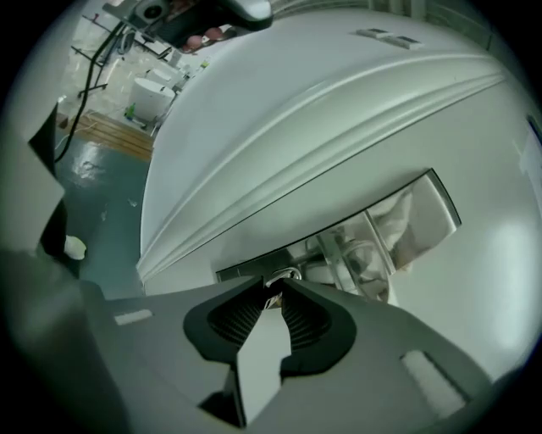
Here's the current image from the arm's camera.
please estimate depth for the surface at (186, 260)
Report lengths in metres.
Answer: 0.264 metres
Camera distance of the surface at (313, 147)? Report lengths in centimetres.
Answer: 13.8 centimetres
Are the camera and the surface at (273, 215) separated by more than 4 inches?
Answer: yep
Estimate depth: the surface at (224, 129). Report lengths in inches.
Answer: 9.4 inches
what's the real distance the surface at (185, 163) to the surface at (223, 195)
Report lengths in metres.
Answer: 0.204 metres
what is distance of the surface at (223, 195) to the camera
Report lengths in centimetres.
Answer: 20.0 centimetres
